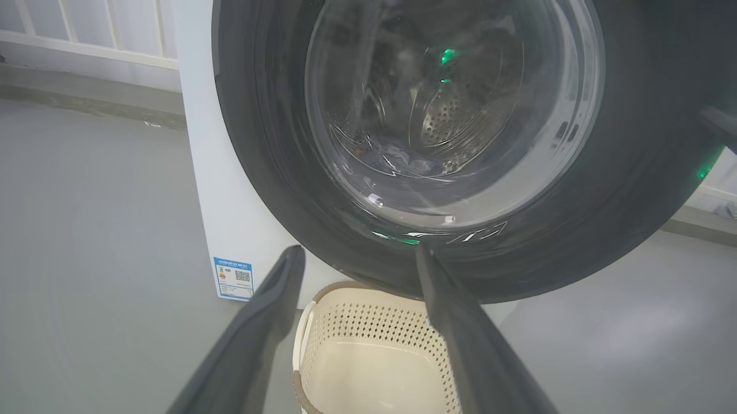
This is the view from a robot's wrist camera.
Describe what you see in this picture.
The two dark fingers of your gripper point toward a white front-loading washing machine with a large round dark-rimmed door, with a cream-colored basket below it on a gray floor.

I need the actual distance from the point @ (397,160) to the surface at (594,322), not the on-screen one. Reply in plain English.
Around 0.786 m.

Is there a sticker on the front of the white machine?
Yes, there is.

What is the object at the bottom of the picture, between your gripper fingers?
It is a cream-colored plastic basket with small holes in its side.

